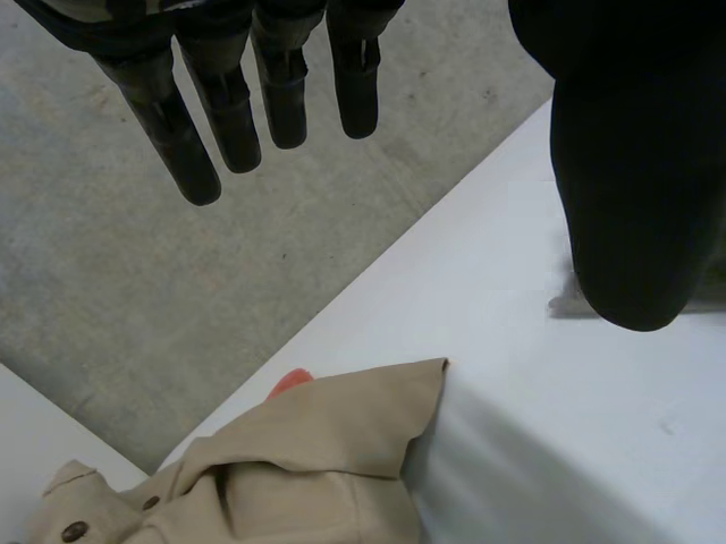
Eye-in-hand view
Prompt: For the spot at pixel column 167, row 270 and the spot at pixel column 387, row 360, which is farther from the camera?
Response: the spot at pixel column 167, row 270

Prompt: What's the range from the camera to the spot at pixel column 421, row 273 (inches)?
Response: 20.8 inches

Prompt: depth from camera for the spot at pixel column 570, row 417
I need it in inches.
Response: 9.4 inches

